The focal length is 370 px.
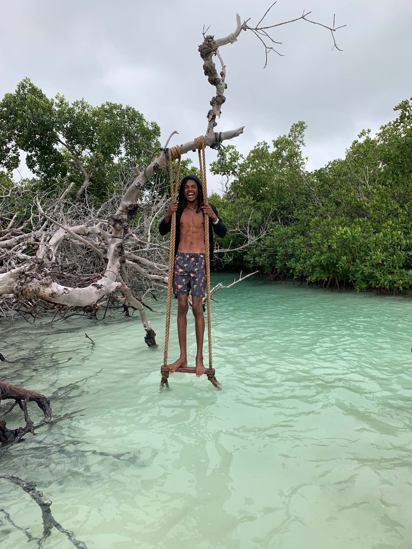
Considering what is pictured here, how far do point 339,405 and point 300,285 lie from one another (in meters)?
11.5

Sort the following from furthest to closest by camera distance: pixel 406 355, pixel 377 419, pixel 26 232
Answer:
pixel 26 232, pixel 406 355, pixel 377 419

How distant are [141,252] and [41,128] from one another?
8958 mm

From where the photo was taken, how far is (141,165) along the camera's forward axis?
1452 centimetres

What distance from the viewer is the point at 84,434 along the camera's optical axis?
3227 millimetres

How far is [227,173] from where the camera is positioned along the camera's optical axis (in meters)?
17.3

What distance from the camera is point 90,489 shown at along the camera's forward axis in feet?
8.07

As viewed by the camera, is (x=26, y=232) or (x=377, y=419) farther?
(x=26, y=232)

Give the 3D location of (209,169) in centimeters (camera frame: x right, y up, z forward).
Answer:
(18, 515, 1798)

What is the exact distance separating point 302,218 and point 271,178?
334 centimetres

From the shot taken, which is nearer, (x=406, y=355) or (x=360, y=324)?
(x=406, y=355)

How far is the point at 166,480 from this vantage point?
2.56m

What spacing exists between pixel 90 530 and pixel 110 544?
0.16 metres

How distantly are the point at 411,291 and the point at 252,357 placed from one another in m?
8.38

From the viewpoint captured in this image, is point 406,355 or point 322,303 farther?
point 322,303

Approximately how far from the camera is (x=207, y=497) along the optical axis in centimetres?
238

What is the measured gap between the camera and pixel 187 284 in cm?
399

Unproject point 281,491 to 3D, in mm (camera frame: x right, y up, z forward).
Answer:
(502, -1440, 2430)

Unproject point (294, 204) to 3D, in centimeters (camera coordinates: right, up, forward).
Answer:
(387, 304, 1602)

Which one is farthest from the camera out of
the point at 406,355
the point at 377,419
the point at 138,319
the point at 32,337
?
the point at 138,319

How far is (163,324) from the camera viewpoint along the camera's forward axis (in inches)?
329

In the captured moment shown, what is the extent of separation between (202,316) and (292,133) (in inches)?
1031

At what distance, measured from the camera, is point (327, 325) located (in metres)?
7.61
